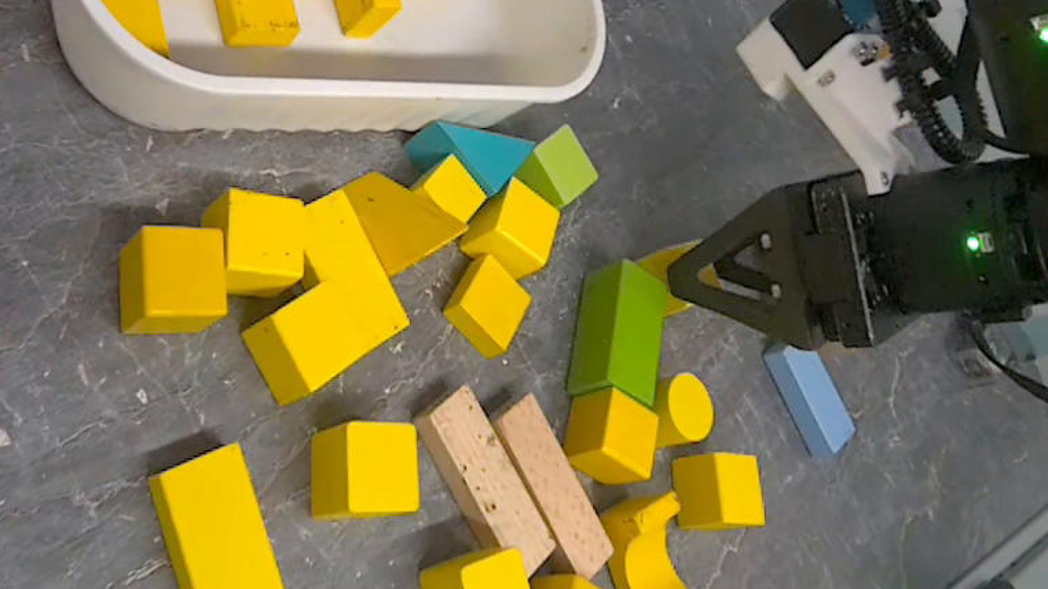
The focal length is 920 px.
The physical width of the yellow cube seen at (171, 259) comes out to 3.5 centimeters.
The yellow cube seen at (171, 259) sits 31.8 centimeters from the camera.
